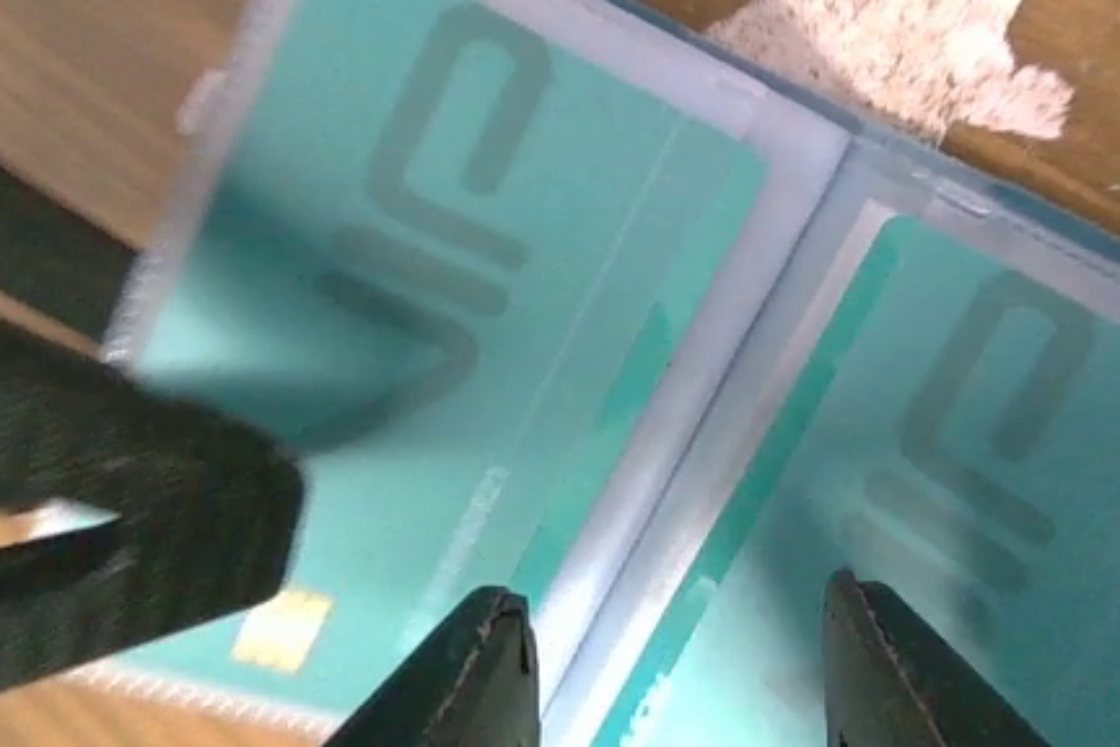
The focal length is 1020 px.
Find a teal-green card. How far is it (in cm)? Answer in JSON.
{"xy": [615, 330], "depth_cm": 12.3}
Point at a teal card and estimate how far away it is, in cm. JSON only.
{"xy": [460, 245], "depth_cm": 12.1}
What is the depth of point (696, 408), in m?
0.124
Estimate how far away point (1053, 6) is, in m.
0.119
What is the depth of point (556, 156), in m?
0.121
